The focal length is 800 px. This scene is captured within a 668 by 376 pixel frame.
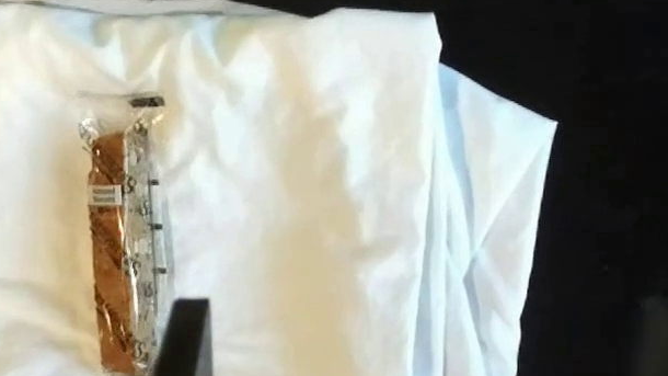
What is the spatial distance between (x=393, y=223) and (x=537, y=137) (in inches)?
3.44

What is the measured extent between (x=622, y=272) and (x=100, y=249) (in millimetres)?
276

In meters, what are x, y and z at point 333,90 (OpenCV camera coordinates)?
(-0.001, -0.047, 0.395)

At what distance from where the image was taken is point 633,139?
42.3 cm

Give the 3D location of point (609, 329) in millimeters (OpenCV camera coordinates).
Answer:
(147, 76, 438)

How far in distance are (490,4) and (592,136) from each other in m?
0.086

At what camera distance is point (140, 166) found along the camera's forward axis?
16.41 inches

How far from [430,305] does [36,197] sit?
0.222 meters

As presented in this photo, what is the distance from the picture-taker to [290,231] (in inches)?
16.72

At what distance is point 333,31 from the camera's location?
15.23 inches

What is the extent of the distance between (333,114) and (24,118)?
16.8 cm

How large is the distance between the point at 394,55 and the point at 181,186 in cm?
13.2

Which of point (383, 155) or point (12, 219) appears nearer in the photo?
point (383, 155)

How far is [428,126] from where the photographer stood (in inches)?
15.75

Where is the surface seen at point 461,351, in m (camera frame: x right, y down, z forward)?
(0.068, 0.088, 0.436)

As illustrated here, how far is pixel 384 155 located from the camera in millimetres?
403

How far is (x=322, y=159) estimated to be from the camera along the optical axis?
409mm

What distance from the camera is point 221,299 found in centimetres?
43.5

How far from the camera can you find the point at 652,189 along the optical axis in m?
0.426
